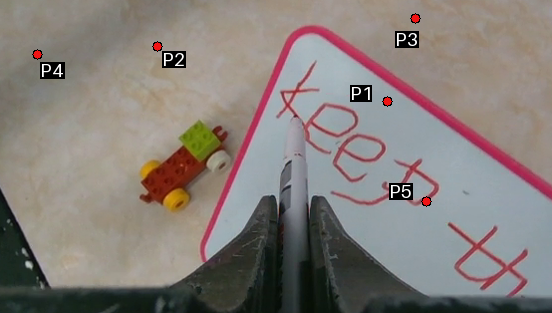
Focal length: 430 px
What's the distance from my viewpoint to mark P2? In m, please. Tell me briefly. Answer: Mark P2 sits about 0.592 m away.
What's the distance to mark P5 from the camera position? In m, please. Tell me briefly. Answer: 0.281 m.
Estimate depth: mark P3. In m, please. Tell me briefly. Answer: I'd estimate 0.547 m.
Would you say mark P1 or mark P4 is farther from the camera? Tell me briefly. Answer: Mark P4 is further.
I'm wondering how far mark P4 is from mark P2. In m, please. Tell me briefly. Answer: Approximately 0.173 m.
